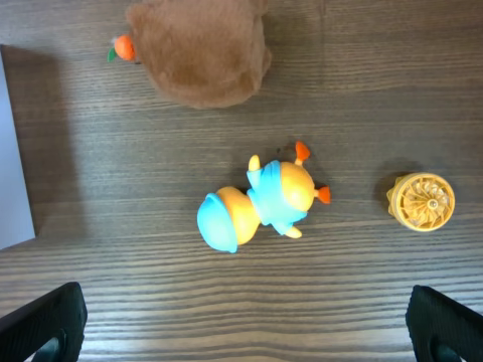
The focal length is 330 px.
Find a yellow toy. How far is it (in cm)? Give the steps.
Location: (275, 204)
Edges: (197, 220), (313, 185)
Size in pixels = √((313 − 197)² + (220 − 185)²) = 121 px
True size ≈ 10.0 cm
Depth = focal length × true size / size in pixels = 330 × 10.0 / 121 = 27.3 cm
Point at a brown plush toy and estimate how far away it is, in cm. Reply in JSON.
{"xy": [203, 54], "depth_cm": 21.6}
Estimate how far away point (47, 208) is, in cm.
31.5
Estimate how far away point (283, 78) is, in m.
0.300
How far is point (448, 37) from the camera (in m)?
0.293
